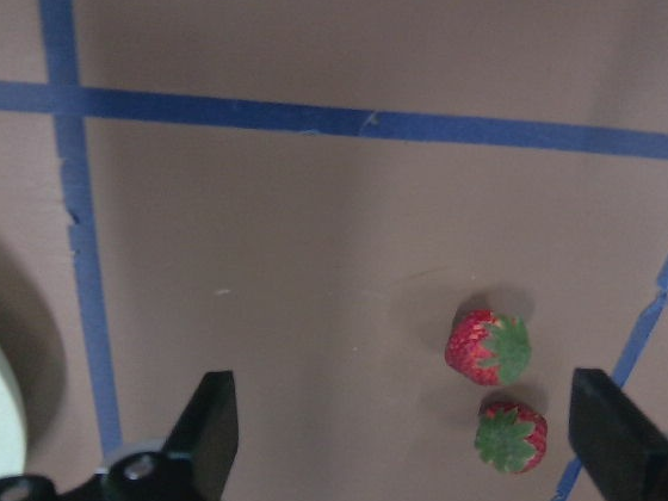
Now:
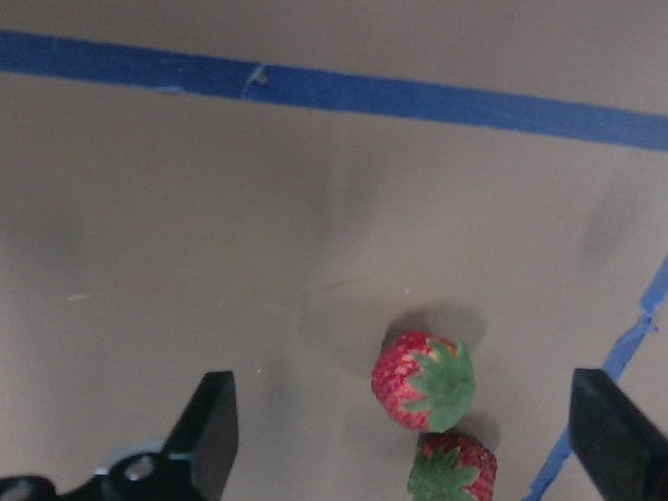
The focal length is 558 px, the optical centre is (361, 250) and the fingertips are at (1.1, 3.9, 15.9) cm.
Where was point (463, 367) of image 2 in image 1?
[522, 332]
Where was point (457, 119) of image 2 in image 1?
[512, 143]
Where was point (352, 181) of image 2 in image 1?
[434, 193]
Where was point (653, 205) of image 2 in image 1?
[660, 201]
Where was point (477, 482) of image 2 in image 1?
[534, 434]
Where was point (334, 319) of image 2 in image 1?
[416, 302]
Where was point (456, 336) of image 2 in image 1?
[512, 312]
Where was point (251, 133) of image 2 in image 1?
[363, 160]
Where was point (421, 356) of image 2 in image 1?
[488, 325]
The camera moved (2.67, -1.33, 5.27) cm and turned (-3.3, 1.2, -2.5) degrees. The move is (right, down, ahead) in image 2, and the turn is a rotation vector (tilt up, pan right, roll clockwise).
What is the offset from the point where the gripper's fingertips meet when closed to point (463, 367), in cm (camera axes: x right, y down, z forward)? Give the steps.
Same point in image 1: (522, 332)
Lens distortion: small
Without the rotation = (522, 332) rotated by (3.3, -1.2, 2.5) degrees = (505, 306)
Disparity in y = 306 - 367 = -61 px
Pixels from centre = 306 - 250 = 56 px
Depth = (focal length · move down - pixels from centre · move ahead) / disparity = (558 · (-1.33) - 56 · 5.27) / (-61) = (-742.14 - 295.12) / (-61) = -1037.26 / (-61) = 17.0 cm
Right of the camera = (x - centre x) · depth / focal length = (463 - 361) · 17.0 / 558 = 3.1 cm
Down from the camera = (y - centre y) · depth / focal length = (367 - 250) · 17.0 / 558 = 3.6 cm
Offset = (right, down, depth) - fingertips = (3.1, 3.6, 17.0) - (1.1, 3.9, 15.9) = (2.0, -0.3, 1.1) cm
Between the fingers? maybe
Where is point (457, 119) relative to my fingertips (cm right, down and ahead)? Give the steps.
Same point in image 1: (512, 143)
Lens distortion: small
Without the rotation = (512, 143) rotated by (3.3, -1.2, 2.5) degrees = (507, 116)
Disparity in x = 507 - 457 = 50 px
Pixels from centre = 507 - 361 = 146 px
Depth = (focal length · move right - pixels from centre · move ahead) / disparity = (558 · 2.67 - 146 · 5.27) / 50 = (1489.86 - 769.42) / 50 = 720.44 / 50 = 14.4 cm
Right of the camera = (x - centre x) · depth / focal length = (457 - 361) · 14.4 / 558 = 2.5 cm
Down from the camera = (y - centre y) · depth / focal length = (119 - 250) · 14.4 / 558 = -3.4 cm
Offset = (right, down, depth) - fingertips = (2.5, -3.4, 14.4) - (1.1, 3.9, 15.9) = (1.4, -7.3, -1.5) cm
Between the fingers? no
